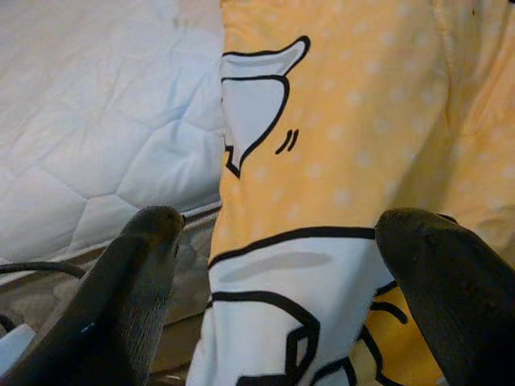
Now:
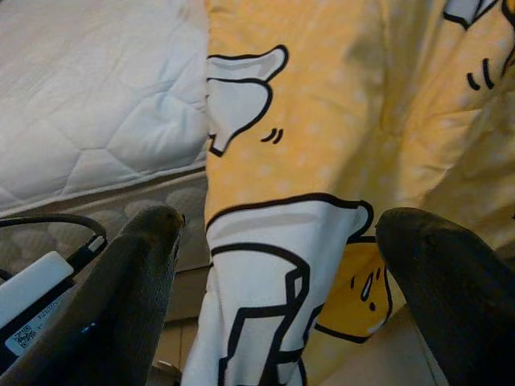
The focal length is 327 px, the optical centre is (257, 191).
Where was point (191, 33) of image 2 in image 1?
[197, 48]
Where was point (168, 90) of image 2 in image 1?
[182, 117]
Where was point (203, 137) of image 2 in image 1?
hidden
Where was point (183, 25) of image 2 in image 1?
[184, 40]
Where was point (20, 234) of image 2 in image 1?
[21, 301]
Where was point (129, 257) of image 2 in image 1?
on the gripper
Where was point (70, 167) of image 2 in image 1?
[75, 220]
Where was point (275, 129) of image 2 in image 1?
moved
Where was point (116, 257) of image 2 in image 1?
on the gripper
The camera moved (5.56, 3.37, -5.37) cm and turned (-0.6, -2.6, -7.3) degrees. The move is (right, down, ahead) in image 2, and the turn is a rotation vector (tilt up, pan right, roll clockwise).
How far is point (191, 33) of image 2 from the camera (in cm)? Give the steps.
Same point in image 1: (197, 48)
Lens distortion: small
Corrected for the turn = (197, 48) rotated by (0.6, 2.6, 7.3) degrees = (231, 39)
Parallax in x = 231 - 191 = 40 px
Pixels from centre = 231 - 257 = -26 px
Depth = (focal length * move right - pixels from centre * move ahead) / parallax = (327 * 5.56 - (-26) * (-5.37)) / 40 = (1818.12 - 139.62) / 40 = 1678.5 / 40 = 42.0 cm
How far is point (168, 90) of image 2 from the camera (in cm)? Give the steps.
Same point in image 1: (182, 117)
Lens distortion: small
Corrected for the turn = (182, 117) rotated by (0.6, 2.6, 7.3) degrees = (207, 106)
Parallax in x = 207 - 168 = 39 px
Pixels from centre = 207 - 257 = -50 px
Depth = (focal length * move right - pixels from centre * move ahead) / parallax = (327 * 5.56 - (-50) * (-5.37)) / 39 = (1818.12 - 268.5) / 39 = 1549.62 / 39 = 39.7 cm
